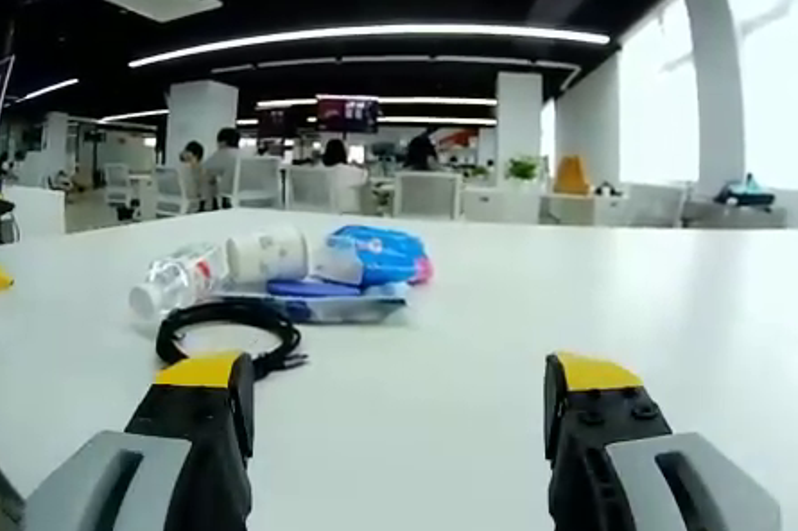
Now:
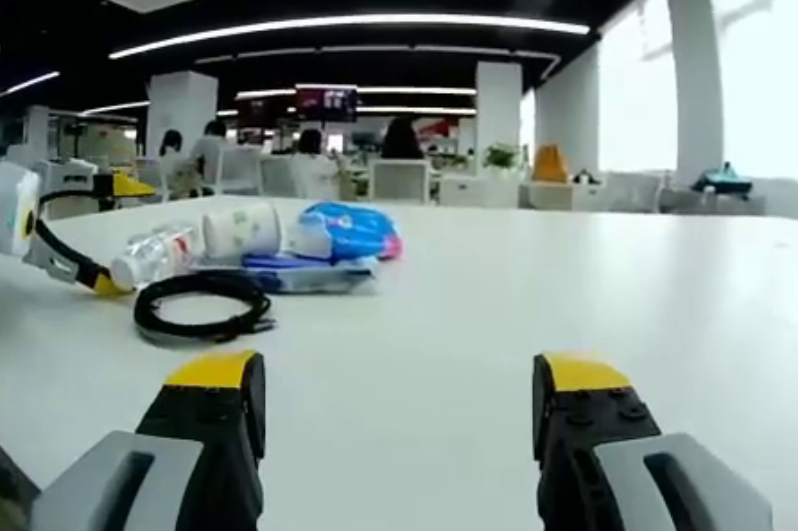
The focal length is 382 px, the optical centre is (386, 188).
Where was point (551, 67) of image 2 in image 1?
[571, 77]
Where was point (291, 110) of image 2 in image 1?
[311, 120]
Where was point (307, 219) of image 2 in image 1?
[336, 242]
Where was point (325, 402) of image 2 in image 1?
[364, 449]
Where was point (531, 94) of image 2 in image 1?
[551, 104]
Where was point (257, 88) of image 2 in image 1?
[277, 98]
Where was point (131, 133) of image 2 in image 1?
[151, 141]
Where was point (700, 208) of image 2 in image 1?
[722, 221]
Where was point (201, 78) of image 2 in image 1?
[221, 87]
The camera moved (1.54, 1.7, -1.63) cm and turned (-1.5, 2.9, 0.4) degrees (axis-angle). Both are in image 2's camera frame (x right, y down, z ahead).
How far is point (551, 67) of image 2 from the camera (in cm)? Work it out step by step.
In image 1: (571, 77)
Lens distortion: too large to triangulate
Estimated depth ≈ 579.1 cm
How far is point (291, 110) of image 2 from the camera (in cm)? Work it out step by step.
In image 1: (311, 120)
Lens distortion: small
With the camera's turn undone = (311, 120) rotated by (1.5, -2.9, -0.4) degrees = (290, 109)
Parallax in x = 290 - 291 = -1 px, too small to triangulate
Estimated depth ≈ 510.0 cm
